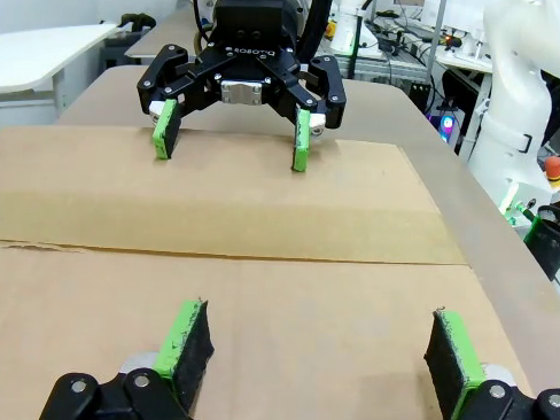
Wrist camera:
Input: What's the straight distance from the surface at [254, 272] over to the surface at [382, 78]? Report lengths in centimeters.
Output: 147.1
Input: If you measured straight from the surface at [137, 187] to the surface at [183, 155] with a ruler, what would you get? Report lengths in centimeters.
Output: 4.6
Input: Estimate the true distance between the surface at [349, 385] and the surface at [366, 46]. Report lengths in centimeters.
Output: 156.5
Input: What's farther from the viewpoint: the surface at [366, 46] or the surface at [183, 155]?
Output: surface at [366, 46]
Input: Please compare the surface at [349, 385] and the surface at [254, 272] and say which is nearer to the camera.
Output: surface at [349, 385]
Input: Tell me the distance from the viewpoint to the surface at [137, 187]. Report lengths in centimeters.
Output: 24.1
Input: Find which of the surface at [382, 78] and the surface at [354, 134] lies farther from the camera.
Output: surface at [382, 78]
